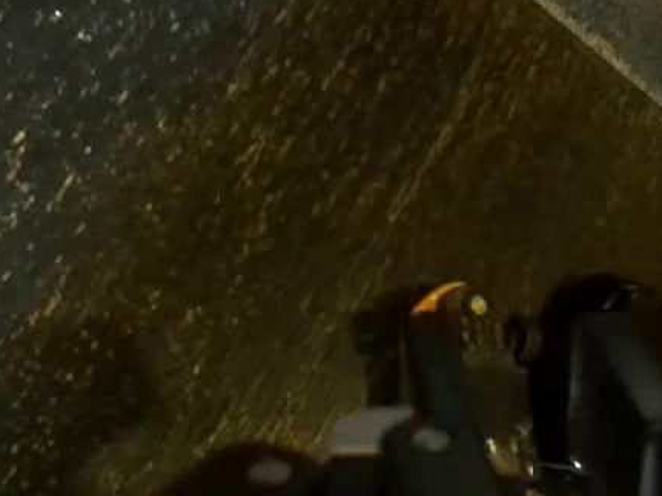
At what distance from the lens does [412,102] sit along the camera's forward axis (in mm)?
276

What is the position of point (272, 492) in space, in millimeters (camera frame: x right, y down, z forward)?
(-6, 25, 115)

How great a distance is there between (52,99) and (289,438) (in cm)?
8.9

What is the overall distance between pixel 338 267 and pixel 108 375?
0.059 metres

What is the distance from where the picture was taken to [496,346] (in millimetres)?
264

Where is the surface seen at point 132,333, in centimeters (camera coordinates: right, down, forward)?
(-4.2, 1.8, 23.7)

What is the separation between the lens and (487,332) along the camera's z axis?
26.3cm

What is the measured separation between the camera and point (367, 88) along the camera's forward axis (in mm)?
272

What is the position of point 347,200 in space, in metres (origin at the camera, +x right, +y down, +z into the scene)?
(0.004, -0.011, 0.264)

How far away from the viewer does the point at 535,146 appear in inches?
11.40

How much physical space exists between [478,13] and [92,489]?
15.3 centimetres

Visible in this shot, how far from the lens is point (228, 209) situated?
0.251m

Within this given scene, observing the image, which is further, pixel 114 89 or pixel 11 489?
pixel 114 89

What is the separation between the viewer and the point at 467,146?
0.920 ft

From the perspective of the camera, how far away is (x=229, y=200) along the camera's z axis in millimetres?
252

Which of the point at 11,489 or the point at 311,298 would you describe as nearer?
the point at 11,489

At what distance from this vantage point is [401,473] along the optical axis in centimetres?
12.0

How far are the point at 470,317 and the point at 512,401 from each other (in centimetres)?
2.2

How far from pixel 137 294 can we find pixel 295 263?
38 mm

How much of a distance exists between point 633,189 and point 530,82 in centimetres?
4.0
